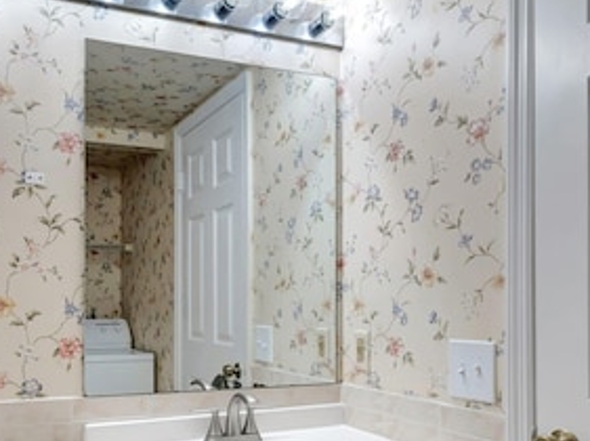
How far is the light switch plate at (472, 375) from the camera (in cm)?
139.6
